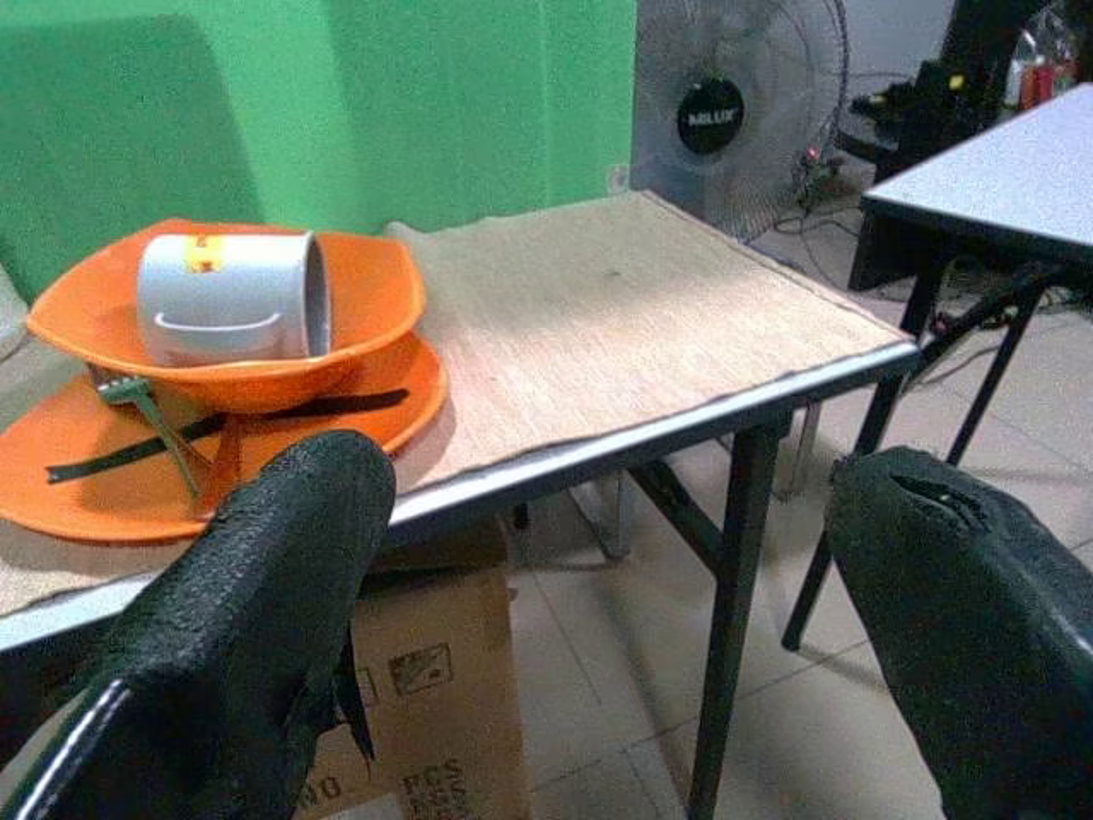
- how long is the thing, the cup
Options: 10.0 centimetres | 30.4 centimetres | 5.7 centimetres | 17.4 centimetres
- 10.0 centimetres
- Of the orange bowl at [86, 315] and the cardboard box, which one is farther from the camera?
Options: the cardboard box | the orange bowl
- the cardboard box
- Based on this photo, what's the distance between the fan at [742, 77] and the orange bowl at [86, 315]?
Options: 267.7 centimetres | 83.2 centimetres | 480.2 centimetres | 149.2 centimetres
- 83.2 centimetres
